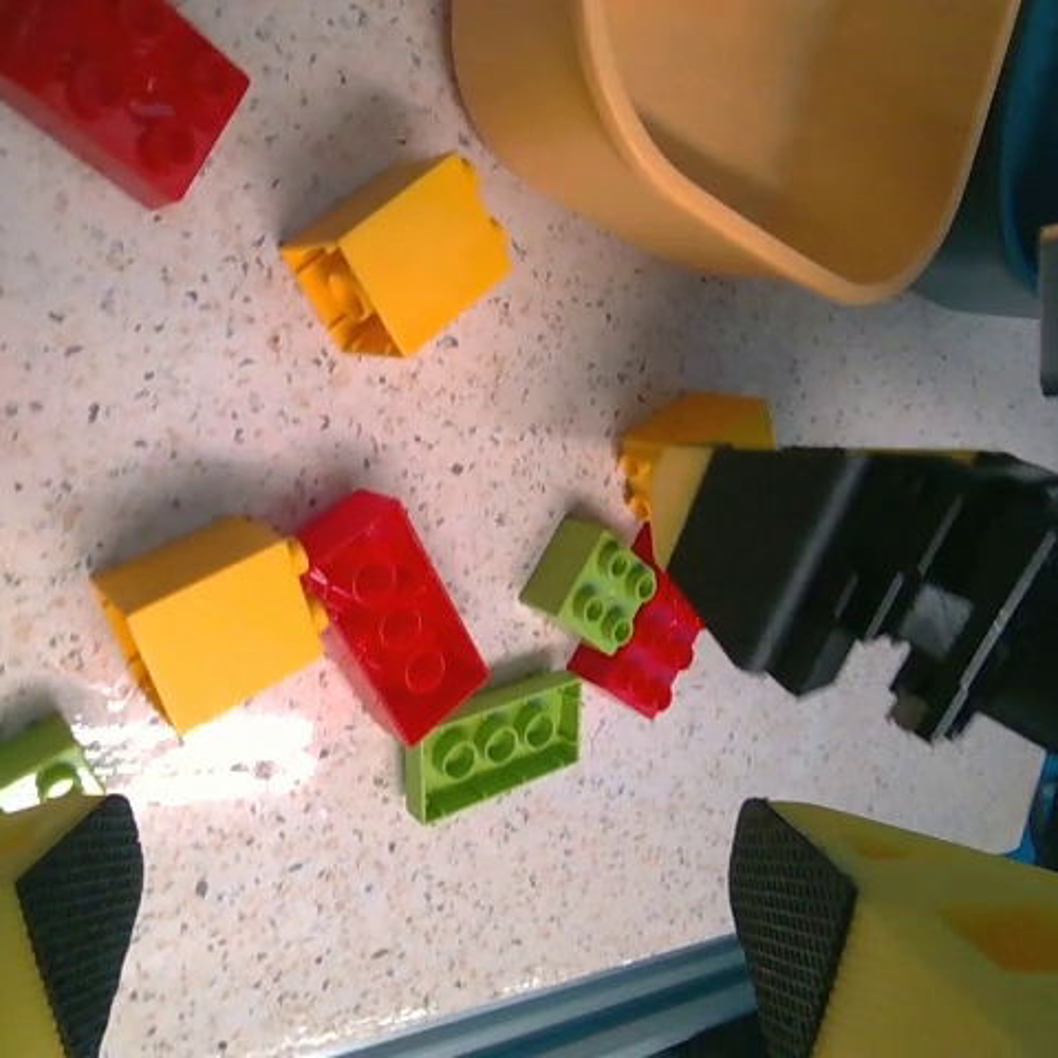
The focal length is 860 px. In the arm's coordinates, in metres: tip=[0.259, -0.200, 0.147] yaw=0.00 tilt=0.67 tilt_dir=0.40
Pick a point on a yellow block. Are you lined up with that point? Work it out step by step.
Yellow block: pixel (208, 624)
Spot straight below the gripper: (124, 593)
Error right in the picture ≈ 0.015 m
Error up in the picture ≈ -0.008 m
Picture right, in the arm's axes = (cos(yaw), sin(yaw)) = (cos(0.00), sin(0.00)) = (1.000, 0.000)
Picture up, in the arm's axes = (-sin(yaw), cos(yaw)) = (0.000, 1.000)
Move = error right × picture right + error up × picture up = 0.015 × (1.000, 0.000) + (-0.008) × (0.000, 1.000) = (0.015, -0.008) m
Target = tip + move = (0.259, -0.200) + (0.015, -0.008) = (0.274, -0.208) m
Distance to move = √(0.015² + (-0.008)²) = 0.017 m
Lined up (within 0.02 m)? 0.017 < 0.02, so yes
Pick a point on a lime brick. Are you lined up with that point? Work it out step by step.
Lime brick: pixel (494, 743)
Spot straight below the gripper: (124, 593)
Error right in the picture ≈ 0.116 m
Error up in the picture ≈ -0.075 m
Picture right, in the arm's axes = (cos(yaw), sin(yaw)) = (cos(0.00), sin(0.00)) = (1.000, 0.000)
Picture up, in the arm's axes = (-sin(yaw), cos(yaw)) = (0.000, 1.000)
Move = error right × picture right + error up × picture up = 0.116 × (1.000, 0.000) + (-0.075) × (0.000, 1.000) = (0.116, -0.075) m
Target = tip + move = (0.259, -0.200) + (0.116, -0.075) = (0.375, -0.275) m
Distance to move = √(0.116² + (-0.075)²) = 0.138 m
Lined up (within 0.02 m)? 0.138 ≥ 0.02, so no
